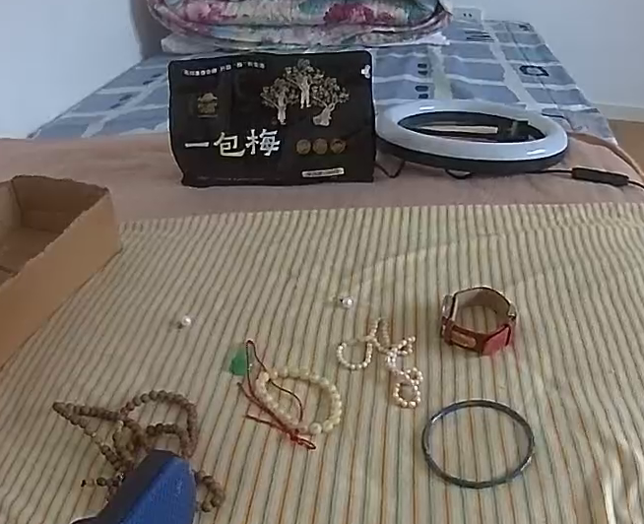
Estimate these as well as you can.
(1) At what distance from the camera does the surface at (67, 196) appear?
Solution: 595mm
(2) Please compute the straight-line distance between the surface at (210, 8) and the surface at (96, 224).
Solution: 969mm
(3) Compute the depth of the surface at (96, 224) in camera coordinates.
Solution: 543mm
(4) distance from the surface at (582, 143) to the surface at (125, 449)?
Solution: 685mm
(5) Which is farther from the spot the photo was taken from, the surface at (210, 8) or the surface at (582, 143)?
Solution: The surface at (210, 8)
